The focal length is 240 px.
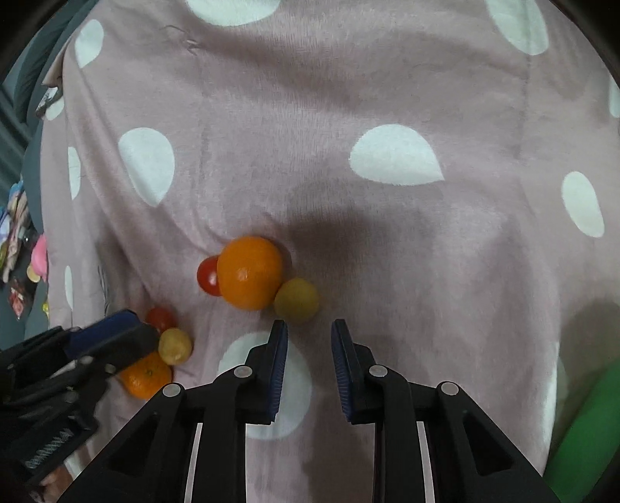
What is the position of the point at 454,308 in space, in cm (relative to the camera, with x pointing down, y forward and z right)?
(2.3, 10.8, 7.7)

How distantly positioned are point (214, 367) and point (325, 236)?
0.116m

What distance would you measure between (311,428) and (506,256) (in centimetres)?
14.3

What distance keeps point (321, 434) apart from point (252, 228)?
131mm

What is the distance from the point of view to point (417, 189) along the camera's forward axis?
4.78 inches

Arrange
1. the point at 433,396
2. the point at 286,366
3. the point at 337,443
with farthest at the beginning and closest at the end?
the point at 286,366 → the point at 337,443 → the point at 433,396

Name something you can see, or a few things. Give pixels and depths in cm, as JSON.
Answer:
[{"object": "small yellow fruit", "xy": [297, 299], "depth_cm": 12.9}]

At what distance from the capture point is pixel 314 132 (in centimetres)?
15.2

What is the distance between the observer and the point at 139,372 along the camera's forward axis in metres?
0.124

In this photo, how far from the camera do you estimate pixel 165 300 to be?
0.569 ft

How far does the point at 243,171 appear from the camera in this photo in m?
0.149

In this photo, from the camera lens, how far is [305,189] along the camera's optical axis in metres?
0.142

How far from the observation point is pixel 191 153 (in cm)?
14.7

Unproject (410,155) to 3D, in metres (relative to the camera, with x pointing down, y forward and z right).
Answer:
(-0.078, 0.146, 0.073)

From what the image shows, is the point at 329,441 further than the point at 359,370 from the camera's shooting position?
Yes

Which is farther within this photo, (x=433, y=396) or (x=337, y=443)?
(x=337, y=443)

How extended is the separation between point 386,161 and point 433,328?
0.111 meters

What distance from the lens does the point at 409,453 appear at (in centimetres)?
4.3
